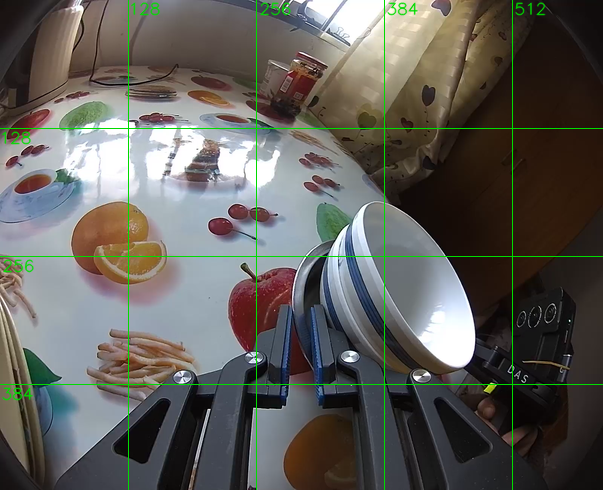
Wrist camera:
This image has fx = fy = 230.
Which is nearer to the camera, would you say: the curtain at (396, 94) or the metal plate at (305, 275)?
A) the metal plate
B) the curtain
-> A)
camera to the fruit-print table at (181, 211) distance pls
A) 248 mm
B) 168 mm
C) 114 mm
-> B)
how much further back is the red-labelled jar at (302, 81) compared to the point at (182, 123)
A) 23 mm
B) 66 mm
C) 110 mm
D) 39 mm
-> C)
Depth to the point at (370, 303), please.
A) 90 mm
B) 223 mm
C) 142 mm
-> A)
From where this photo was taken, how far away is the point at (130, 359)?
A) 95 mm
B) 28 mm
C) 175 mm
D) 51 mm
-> A)
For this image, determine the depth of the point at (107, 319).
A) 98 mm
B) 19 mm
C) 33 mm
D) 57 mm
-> A)
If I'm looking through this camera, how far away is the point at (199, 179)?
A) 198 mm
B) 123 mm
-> A)
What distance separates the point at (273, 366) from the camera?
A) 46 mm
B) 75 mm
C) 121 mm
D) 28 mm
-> B)
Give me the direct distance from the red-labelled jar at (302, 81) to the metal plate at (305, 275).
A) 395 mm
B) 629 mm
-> A)
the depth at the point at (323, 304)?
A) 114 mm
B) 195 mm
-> A)
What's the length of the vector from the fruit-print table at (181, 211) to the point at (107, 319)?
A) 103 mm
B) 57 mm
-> A)
